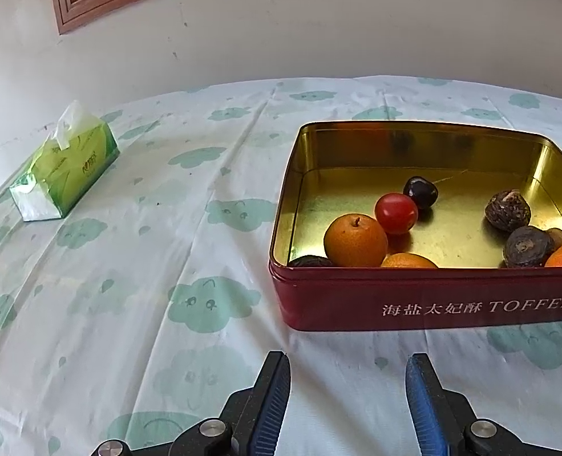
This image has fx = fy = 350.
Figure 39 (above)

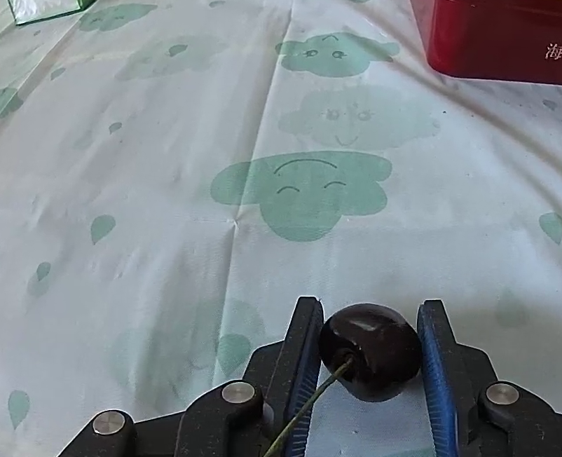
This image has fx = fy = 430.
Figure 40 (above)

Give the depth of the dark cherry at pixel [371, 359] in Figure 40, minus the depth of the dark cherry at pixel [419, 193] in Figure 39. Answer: -155 millimetres
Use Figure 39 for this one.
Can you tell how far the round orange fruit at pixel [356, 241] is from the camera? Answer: 207 millimetres
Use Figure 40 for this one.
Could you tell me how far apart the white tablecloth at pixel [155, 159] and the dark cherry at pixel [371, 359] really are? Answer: 130 millimetres
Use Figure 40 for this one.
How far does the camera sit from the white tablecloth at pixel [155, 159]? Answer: 186 millimetres
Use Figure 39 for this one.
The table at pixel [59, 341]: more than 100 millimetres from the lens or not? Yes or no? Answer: yes
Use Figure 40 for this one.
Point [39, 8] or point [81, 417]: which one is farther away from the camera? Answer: point [39, 8]
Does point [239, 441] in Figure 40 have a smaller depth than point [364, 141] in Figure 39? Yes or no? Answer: yes
